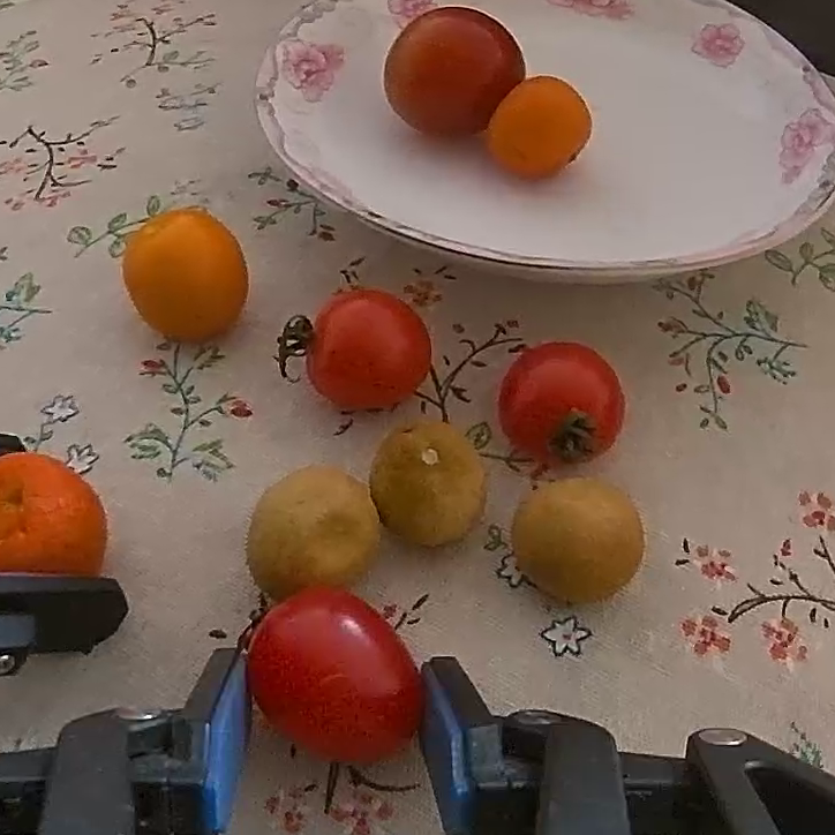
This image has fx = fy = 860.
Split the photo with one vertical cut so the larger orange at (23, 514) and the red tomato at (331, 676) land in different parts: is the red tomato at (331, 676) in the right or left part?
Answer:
right
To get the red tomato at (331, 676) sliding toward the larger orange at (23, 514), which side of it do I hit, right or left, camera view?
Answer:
right
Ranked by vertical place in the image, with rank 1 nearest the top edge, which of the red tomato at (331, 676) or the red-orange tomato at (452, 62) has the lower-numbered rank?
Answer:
the red-orange tomato
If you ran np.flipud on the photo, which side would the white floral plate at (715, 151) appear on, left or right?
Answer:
right
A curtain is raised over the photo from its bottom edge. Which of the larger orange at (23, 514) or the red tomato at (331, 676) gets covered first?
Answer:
the red tomato
